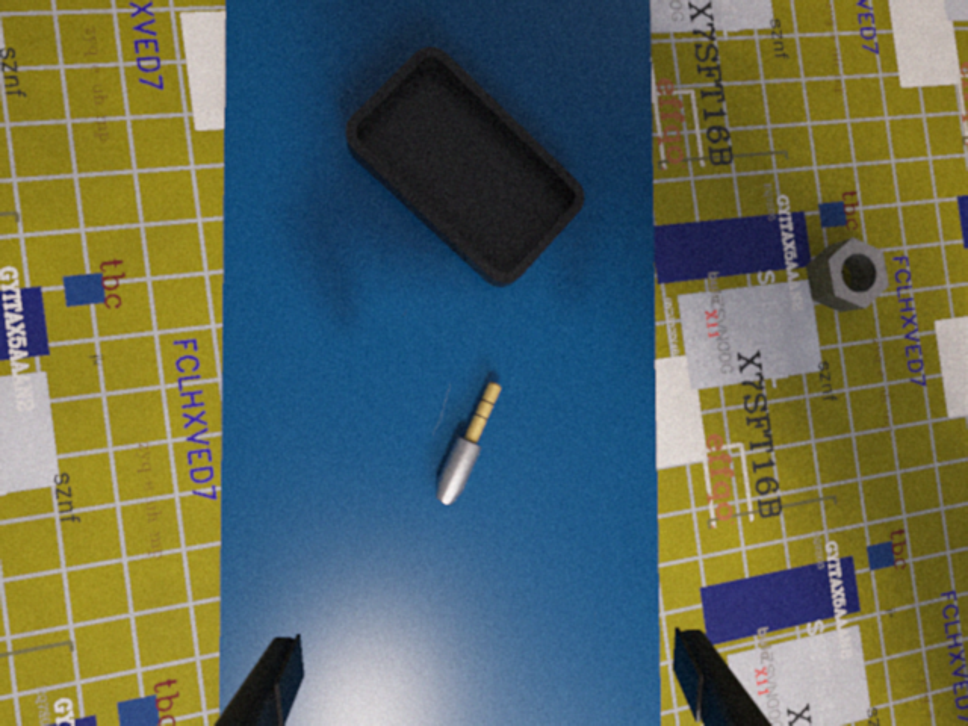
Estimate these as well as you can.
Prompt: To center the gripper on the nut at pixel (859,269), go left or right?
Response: right

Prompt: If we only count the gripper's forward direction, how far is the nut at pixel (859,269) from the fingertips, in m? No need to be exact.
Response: 0.19 meters

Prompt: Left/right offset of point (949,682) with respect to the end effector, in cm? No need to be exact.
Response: 26 centimeters to the right

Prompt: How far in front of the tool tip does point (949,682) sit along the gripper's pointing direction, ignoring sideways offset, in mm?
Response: 152 millimeters

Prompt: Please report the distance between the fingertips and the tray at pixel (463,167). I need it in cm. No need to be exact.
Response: 22 centimeters

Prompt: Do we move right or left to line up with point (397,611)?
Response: left

